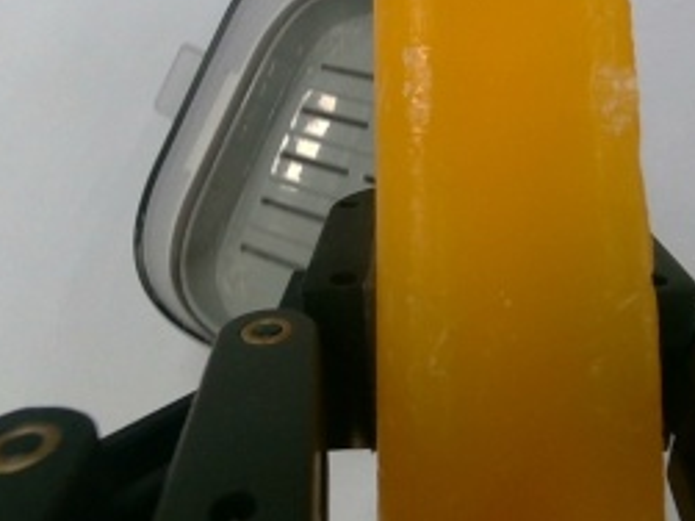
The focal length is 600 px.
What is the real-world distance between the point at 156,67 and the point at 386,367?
20.6 cm

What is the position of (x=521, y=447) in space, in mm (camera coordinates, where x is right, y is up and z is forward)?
(21, -22, 69)

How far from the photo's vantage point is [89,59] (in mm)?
249

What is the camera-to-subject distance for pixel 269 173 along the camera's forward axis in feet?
0.63

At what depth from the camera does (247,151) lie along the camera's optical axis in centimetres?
18.7

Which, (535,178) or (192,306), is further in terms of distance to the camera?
(192,306)

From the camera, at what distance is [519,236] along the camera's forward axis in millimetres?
71

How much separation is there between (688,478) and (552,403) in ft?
0.07

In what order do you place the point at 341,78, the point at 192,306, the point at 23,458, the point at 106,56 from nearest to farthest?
1. the point at 23,458
2. the point at 192,306
3. the point at 341,78
4. the point at 106,56

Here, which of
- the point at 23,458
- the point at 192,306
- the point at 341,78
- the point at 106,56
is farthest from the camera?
the point at 106,56

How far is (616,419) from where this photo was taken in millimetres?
68

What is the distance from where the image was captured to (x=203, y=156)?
173 millimetres

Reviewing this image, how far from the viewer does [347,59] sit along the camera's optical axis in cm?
19.5

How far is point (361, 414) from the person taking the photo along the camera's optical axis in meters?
0.09

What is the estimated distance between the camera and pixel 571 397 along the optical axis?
6.9 cm

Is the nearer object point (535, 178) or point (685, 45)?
point (535, 178)

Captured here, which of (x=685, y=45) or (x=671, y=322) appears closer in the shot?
(x=671, y=322)

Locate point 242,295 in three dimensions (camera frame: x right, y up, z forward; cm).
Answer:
(-3.0, -1.0, 18.5)

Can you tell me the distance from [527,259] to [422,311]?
14mm

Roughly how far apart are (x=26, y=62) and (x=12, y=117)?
2.3cm

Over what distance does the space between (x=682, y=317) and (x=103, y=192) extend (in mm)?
214

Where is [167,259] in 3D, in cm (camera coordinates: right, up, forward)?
(-4.8, 0.0, 17.2)
